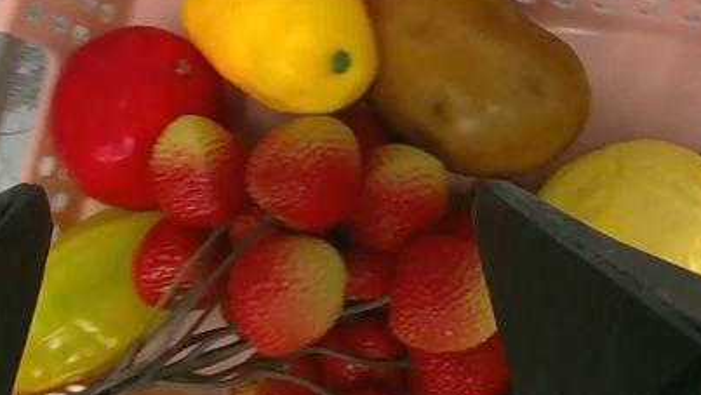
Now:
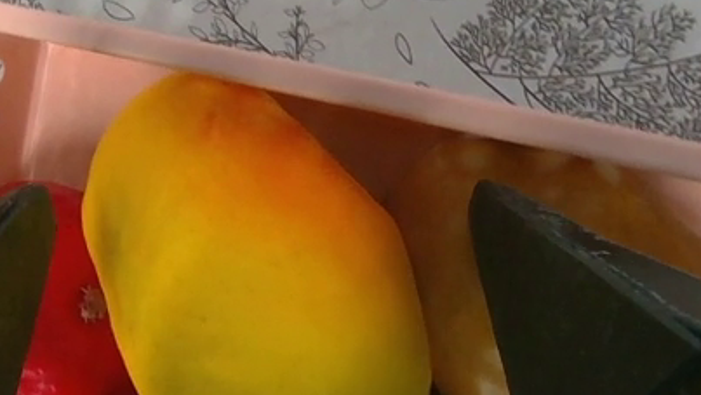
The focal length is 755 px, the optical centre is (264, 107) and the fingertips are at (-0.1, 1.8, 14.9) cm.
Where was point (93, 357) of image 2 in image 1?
[181, 90]
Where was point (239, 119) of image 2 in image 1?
out of view
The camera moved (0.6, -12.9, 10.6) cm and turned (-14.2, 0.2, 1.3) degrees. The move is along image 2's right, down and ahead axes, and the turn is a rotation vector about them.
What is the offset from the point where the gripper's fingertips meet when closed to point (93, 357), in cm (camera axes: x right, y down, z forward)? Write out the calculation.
Match in image 1: (181, 90)
Lens distortion: small
With the camera's turn undone = (181, 90) rotated by (14.2, -0.2, -1.3) degrees = (173, -100)
Disparity in y = -100 - 357 = -457 px
Pixels from centre = -100 - 107 = -207 px
Depth = (focal length · move down - pixels from centre · move ahead) / disparity = (755 · (-12.9) - (-207) · 10.6) / (-457) = (-9739.5 - (-2194.2)) / (-457) = -7545.3 / (-457) = 16.5 cm
Right of the camera = (x - centre x) · depth / focal length = (93 - 264) · 16.5 / 755 = -3.7 cm
Down from the camera = (y - centre y) · depth / focal length = (357 - 107) · 16.5 / 755 = 5.5 cm
From the fingertips = (right, down, depth) - fingertips = (-3.7, 5.5, 16.5) - (-0.1, 1.8, 14.9) = (-3.6, 3.7, 1.6) cm
If I closed now, would that point be between the fingertips? no
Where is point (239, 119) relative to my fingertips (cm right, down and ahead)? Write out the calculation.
Match in image 1: out of view, so can't triangulate
Estimated depth ≈ 15.0 cm
Right of the camera = (x - centre x) · depth / focal length = (239 - 264) · 15.0 / 755 = -0.5 cm
Down from the camera = (y - centre y) · depth / focal length = (119 - 107) · 15.0 / 755 = 0.2 cm
From the fingertips = (right, down, depth) - fingertips = (-0.5, 0.2, 15.0) - (-0.1, 1.8, 14.9) = (-0.4, -1.6, 0.1) cm
If I closed now, would that point be between the fingertips? maybe
